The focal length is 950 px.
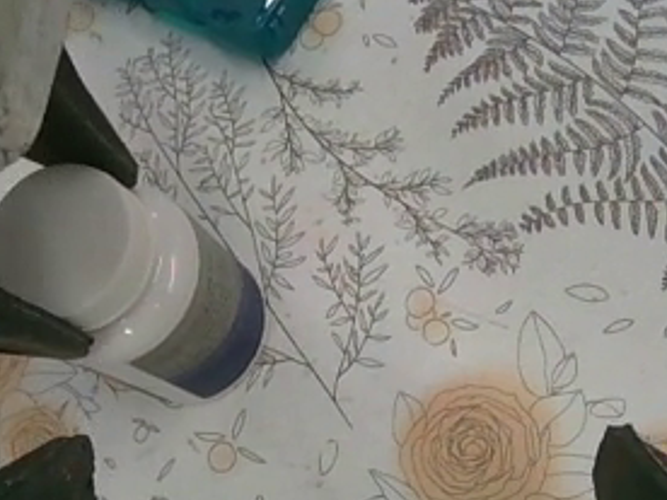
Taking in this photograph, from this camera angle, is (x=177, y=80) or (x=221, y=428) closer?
(x=221, y=428)

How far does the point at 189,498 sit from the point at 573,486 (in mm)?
115

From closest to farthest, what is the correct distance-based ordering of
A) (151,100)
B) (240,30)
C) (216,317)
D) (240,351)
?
(216,317), (240,351), (240,30), (151,100)

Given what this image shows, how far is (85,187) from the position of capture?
0.227 meters

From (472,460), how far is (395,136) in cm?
10.6

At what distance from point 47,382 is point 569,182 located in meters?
0.178

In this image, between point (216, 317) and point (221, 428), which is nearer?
point (216, 317)

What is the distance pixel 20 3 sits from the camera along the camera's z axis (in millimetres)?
89

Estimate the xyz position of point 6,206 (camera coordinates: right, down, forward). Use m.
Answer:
(-0.078, -0.010, 0.230)

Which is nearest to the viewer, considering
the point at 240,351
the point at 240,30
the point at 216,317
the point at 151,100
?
the point at 216,317

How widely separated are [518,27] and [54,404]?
0.633 ft

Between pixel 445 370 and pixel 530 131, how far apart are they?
8.0 centimetres

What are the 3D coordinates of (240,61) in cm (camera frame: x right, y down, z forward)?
(-3.2, -6.4, 33.2)

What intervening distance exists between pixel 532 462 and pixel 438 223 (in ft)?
0.258

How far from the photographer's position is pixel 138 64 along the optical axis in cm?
34.2

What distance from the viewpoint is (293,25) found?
321 mm

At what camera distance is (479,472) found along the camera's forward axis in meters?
0.268

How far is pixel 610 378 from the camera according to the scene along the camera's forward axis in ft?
0.879

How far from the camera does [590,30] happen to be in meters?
0.305

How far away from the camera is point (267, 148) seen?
319 mm

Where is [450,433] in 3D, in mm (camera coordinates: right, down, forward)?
(34, 54, 274)

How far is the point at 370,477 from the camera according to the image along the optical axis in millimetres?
275
